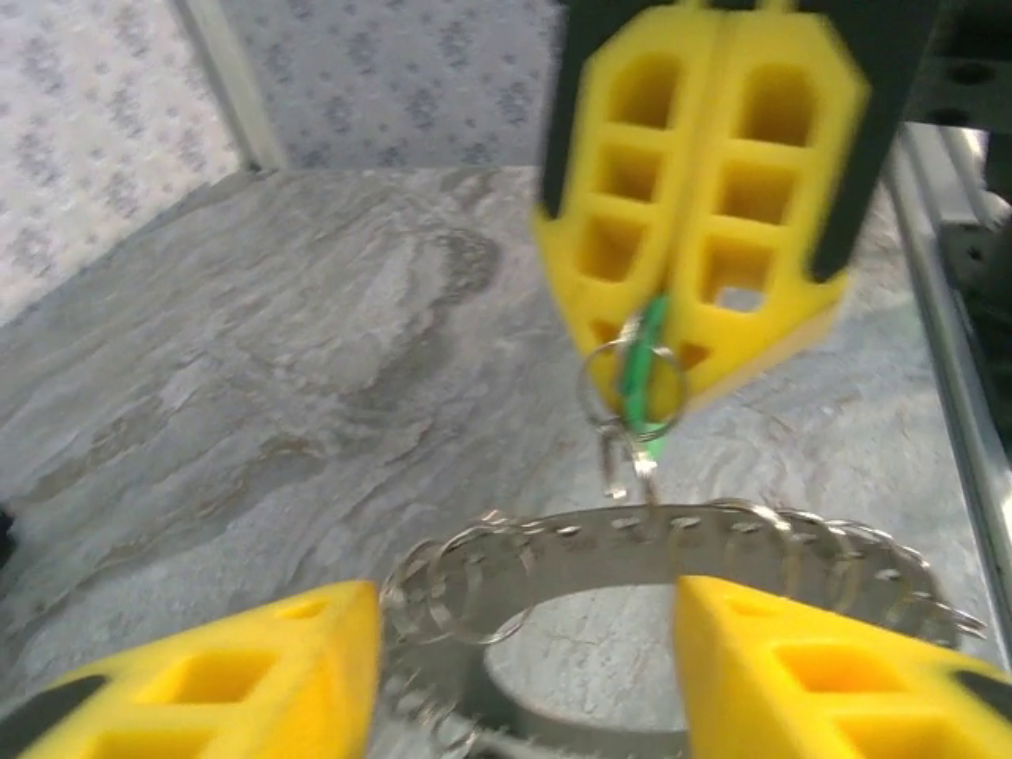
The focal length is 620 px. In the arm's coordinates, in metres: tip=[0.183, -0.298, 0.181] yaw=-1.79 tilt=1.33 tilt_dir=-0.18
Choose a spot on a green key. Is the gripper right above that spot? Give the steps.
Green key: pixel (639, 380)
Spot straight below the gripper: below the picture
Error right in the picture ≈ 0.022 m
Error up in the picture ≈ 0.029 m
Picture right, in the arm's axes = (cos(yaw), sin(yaw)) = (cos(-1.79), sin(-1.79)) = (-0.217, -0.976)
Picture up, in the arm's axes = (-sin(yaw), cos(yaw)) = (0.976, -0.217)
Move = error right × picture right + error up × picture up = 0.022 × (-0.217, -0.976) + 0.029 × (0.976, -0.217) = (0.024, -0.028) m
New position = tip + move = (0.183, -0.298) + (0.024, -0.028) = (0.207, -0.326) m
Length of the move = √(0.024² + (-0.028)²) = 0.037 m
Lined up (within 0.02 m)? 0.037 ≥ 0.02, so no
